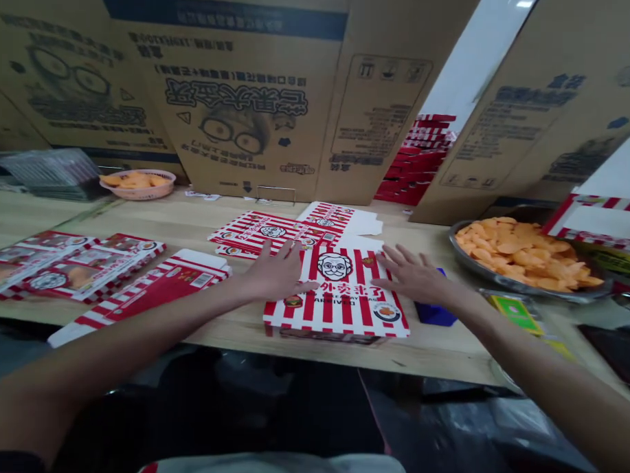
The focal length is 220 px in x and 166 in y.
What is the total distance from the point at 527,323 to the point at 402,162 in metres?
0.708

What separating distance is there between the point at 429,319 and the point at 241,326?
1.232ft

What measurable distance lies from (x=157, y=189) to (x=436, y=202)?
95.9 centimetres

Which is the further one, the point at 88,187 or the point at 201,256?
the point at 88,187

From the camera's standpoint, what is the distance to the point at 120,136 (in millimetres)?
694

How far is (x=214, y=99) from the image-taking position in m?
0.523

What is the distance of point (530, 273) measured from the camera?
0.561 metres

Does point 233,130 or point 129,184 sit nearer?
point 233,130

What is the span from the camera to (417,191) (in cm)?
90.1

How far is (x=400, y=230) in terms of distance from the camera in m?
0.731

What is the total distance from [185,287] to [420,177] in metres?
0.900

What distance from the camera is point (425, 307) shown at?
1.503ft

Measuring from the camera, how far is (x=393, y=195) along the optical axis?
0.928m

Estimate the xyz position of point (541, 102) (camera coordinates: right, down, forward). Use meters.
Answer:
(0.538, -0.425, 0.527)

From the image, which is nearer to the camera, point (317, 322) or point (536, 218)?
point (317, 322)

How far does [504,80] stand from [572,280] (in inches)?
24.49

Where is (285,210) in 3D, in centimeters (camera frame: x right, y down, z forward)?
(-10.9, -12.9, 78.1)

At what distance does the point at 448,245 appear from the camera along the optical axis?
689 millimetres

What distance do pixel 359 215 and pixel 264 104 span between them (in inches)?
20.17

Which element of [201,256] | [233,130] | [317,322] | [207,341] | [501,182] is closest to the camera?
[317,322]

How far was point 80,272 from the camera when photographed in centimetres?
41.4

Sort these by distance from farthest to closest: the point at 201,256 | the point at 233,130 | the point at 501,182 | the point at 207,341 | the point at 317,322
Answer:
the point at 501,182 → the point at 233,130 → the point at 201,256 → the point at 207,341 → the point at 317,322

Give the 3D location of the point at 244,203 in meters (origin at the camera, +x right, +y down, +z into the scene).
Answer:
(-0.267, -0.169, 0.805)
